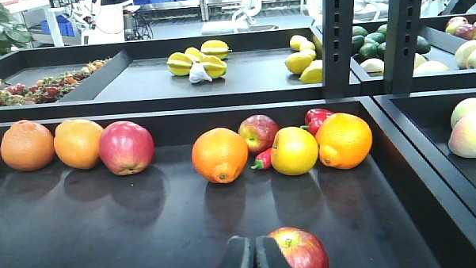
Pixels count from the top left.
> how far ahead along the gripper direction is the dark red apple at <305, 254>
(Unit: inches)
9.1
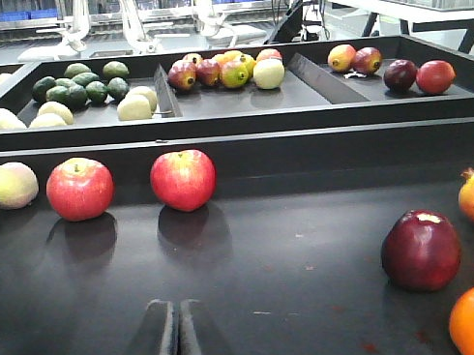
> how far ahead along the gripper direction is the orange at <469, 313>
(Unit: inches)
10.1
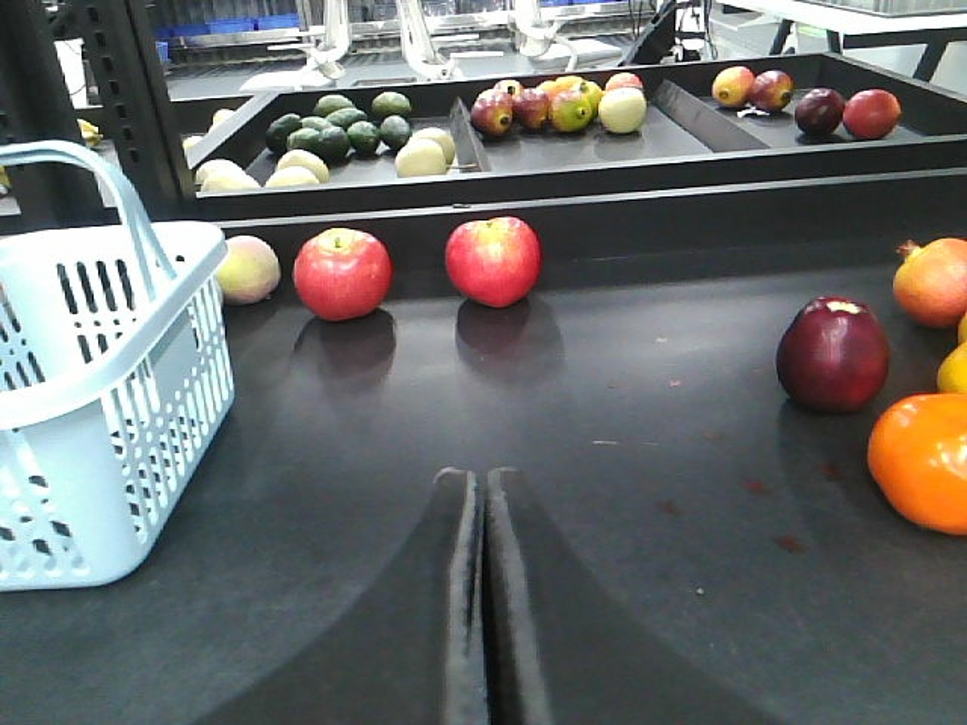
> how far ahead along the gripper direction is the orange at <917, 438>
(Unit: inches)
11.5
